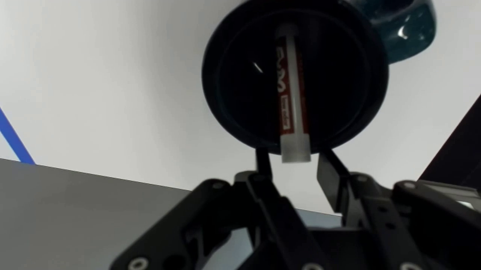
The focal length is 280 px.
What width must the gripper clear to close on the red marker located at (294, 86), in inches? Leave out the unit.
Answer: 0.6
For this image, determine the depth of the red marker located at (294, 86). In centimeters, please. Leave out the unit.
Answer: 17.1
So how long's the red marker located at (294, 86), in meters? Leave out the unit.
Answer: 0.089
